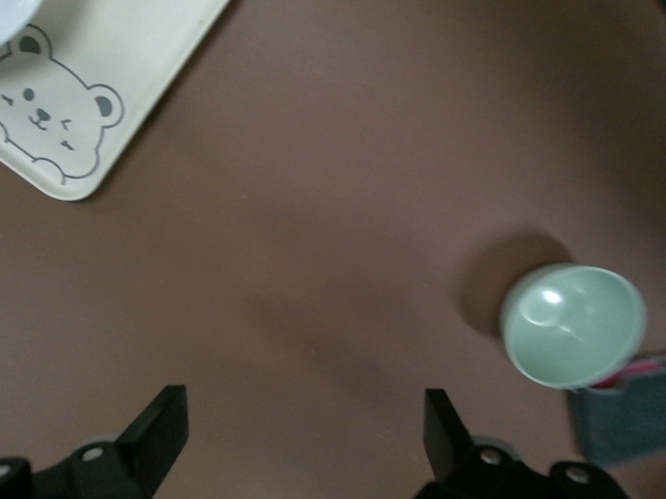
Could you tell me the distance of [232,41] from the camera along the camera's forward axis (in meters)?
0.332

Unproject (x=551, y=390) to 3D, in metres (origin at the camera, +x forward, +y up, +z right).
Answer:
(0.438, -0.153, 0.236)

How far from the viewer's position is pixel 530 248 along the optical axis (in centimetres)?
38.9

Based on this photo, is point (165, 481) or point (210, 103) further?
point (165, 481)

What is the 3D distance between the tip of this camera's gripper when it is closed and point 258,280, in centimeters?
24.1

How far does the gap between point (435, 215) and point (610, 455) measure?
343 millimetres

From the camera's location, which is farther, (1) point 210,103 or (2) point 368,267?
(2) point 368,267

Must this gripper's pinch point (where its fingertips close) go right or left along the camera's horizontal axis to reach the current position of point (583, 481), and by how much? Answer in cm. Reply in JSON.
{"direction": "right", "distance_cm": 6.8}

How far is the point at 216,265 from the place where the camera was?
0.388 m

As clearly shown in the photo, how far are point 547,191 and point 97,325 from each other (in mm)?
460

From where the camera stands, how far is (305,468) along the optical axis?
0.462m

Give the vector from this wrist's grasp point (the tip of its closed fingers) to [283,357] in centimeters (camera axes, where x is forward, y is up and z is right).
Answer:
(25.5, -5.1, -4.3)

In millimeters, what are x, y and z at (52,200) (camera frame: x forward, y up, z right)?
(368, 47, -261)

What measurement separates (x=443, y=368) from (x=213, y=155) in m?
0.314

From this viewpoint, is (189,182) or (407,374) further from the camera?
(407,374)

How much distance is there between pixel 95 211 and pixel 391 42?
30.5cm

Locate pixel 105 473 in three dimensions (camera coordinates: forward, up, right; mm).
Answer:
(98, -55, -57)

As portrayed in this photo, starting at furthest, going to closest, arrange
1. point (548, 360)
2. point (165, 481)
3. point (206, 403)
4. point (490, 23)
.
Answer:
point (165, 481)
point (206, 403)
point (548, 360)
point (490, 23)

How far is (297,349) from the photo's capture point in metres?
0.417

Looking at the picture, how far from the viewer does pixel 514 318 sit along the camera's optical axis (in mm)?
391

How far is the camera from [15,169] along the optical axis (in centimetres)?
35.6

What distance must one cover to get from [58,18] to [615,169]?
0.497 meters

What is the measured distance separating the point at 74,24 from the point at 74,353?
310 mm

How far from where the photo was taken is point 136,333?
40.8 centimetres

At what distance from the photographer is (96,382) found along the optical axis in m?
0.424

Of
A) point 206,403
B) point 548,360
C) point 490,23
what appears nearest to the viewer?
point 490,23

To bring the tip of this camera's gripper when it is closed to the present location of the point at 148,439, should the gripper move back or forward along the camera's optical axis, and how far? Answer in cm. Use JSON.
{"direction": "back", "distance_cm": 4.6}
